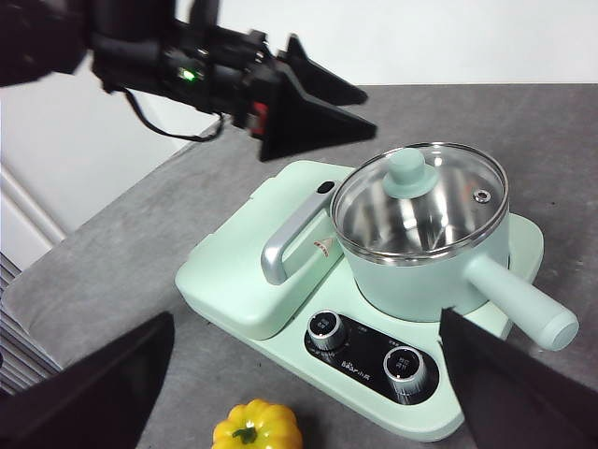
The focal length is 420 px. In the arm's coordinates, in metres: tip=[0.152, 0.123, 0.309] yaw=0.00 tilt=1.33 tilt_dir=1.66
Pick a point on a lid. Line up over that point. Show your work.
Lid: pixel (420, 203)
Spot straight below the gripper: below the image
Error right in the image ~ 0.057 m
Error up in the image ~ 0.221 m
Image right, in the arm's axes = (cos(yaw), sin(yaw)) = (cos(0.00), sin(0.00)) = (1.000, 0.000)
Image up, in the arm's axes = (-sin(yaw), cos(yaw)) = (0.000, 1.000)
Move = error right * image right + error up * image up = 0.057 * (1.000, 0.000) + 0.221 * (0.000, 1.000) = (0.057, 0.221) m
Target = tip + move = (0.152, 0.123) + (0.057, 0.221) = (0.209, 0.344) m
Distance to move = sqrt(0.057**2 + 0.221**2) = 0.228 m
Already lined up (within 0.02 m)? 0.228 >= 0.02, so no
